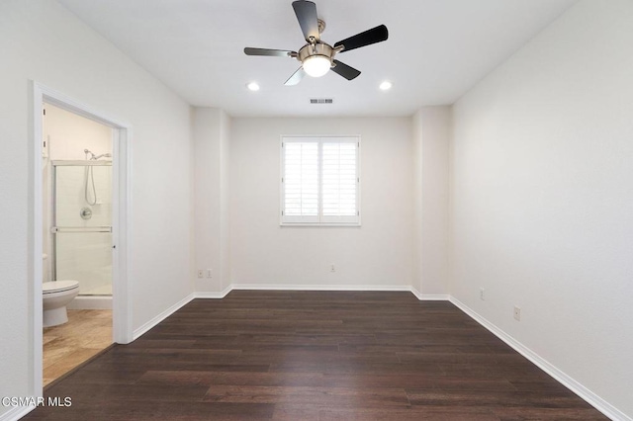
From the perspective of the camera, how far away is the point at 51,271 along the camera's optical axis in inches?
133

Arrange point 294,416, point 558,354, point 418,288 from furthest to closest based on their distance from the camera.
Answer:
1. point 418,288
2. point 558,354
3. point 294,416

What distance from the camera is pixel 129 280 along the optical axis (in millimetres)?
2537

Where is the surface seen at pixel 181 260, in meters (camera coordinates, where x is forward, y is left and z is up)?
(3.51, 1.78, -0.66)

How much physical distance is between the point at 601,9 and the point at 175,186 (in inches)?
161

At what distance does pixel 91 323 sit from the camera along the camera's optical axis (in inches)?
118

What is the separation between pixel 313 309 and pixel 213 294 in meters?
1.52

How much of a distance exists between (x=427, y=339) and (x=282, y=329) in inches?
58.0

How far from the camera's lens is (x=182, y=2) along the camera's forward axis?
1889 mm

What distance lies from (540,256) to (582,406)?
3.34 feet

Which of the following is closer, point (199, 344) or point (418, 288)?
point (199, 344)

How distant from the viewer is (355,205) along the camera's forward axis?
13.7 feet

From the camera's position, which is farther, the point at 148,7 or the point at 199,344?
the point at 199,344

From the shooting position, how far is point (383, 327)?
2.89 metres

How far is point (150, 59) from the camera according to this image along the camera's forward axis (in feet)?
8.50

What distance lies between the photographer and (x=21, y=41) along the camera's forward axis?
163cm

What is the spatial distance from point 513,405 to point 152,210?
11.6 feet

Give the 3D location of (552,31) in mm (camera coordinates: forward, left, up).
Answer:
(2064, -1829, 1392)

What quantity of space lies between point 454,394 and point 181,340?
7.86ft

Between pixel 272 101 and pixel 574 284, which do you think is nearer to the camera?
pixel 574 284

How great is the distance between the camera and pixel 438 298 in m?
3.77

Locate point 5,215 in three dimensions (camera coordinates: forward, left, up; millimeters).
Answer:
(1543, 1803, -32)

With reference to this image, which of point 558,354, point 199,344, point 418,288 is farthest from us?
point 418,288
